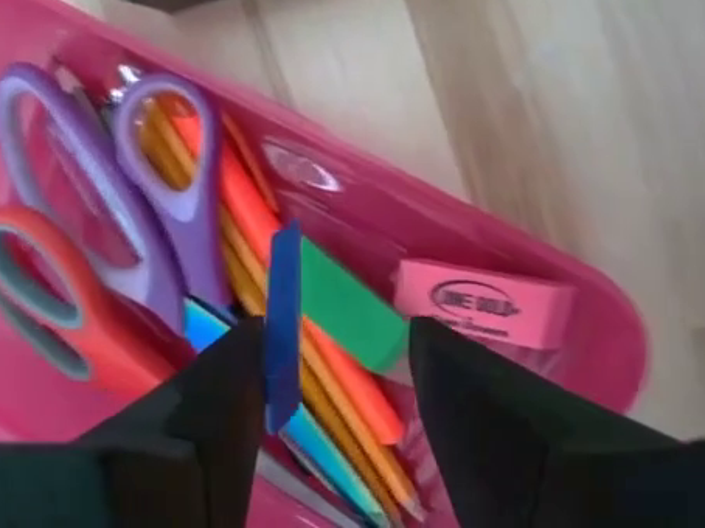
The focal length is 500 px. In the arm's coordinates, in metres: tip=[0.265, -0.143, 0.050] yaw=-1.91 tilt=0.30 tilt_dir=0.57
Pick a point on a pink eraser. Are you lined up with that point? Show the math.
Pink eraser: pixel (479, 298)
Spot straight below the gripper: (363, 294)
Gap right in the image: about 0.034 m
Gap up in the image: about -0.002 m
Image right, in the arm's axes = (cos(yaw), sin(yaw)) = (cos(-1.91), sin(-1.91)) = (-0.333, -0.943)
Image up, in the arm's axes = (-sin(yaw), cos(yaw)) = (0.943, -0.333)
Move = gap right * image right + gap up * image up = 0.034 * (-0.333, -0.943) + (-0.002) * (0.943, -0.333) = (-0.013, -0.031) m
Goal = tip + move = (0.265, -0.143) + (-0.013, -0.031) = (0.252, -0.174) m
Length of the move = sqrt((-0.013)^2 + (-0.031)^2) = 0.034 m
Lined up (within 0.02 m)? 0.034 >= 0.02, so no
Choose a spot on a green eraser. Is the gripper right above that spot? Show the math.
Green eraser: pixel (354, 308)
Spot straight below the gripper: (363, 294)
Gap right in the image: about -0.002 m
Gap up in the image: about -0.005 m
Image right, in the arm's axes = (cos(yaw), sin(yaw)) = (cos(-1.91), sin(-1.91)) = (-0.333, -0.943)
Image up, in the arm's axes = (-sin(yaw), cos(yaw)) = (0.943, -0.333)
Move = gap right * image right + gap up * image up = -0.002 * (-0.333, -0.943) + (-0.005) * (0.943, -0.333) = (-0.004, 0.004) m
Goal = tip + move = (0.265, -0.143) + (-0.004, 0.004) = (0.261, -0.139) m
Length of the move = sqrt((-0.004)^2 + 0.004^2) = 0.006 m
Lined up (within 0.02 m)? 0.006 < 0.02, so yes
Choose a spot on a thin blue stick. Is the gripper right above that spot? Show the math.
Thin blue stick: pixel (284, 319)
Spot straight below the gripper: (363, 294)
Gap right in the image: about -0.010 m
Gap up in the image: about 0.007 m (measured in the arm's xy plane; from this camera angle, the point appears below the landing spot)
Image right, in the arm's axes = (cos(yaw), sin(yaw)) = (cos(-1.91), sin(-1.91)) = (-0.333, -0.943)
Image up, in the arm's axes = (-sin(yaw), cos(yaw)) = (0.943, -0.333)
Move = gap right * image right + gap up * image up = -0.010 * (-0.333, -0.943) + 0.007 * (0.943, -0.333) = (0.010, 0.007) m
Goal = tip + move = (0.265, -0.143) + (0.010, 0.007) = (0.275, -0.136) m
Length of the move = sqrt(0.010^2 + 0.007^2) = 0.012 m
Lined up (within 0.02 m)? 0.012 < 0.02, so yes
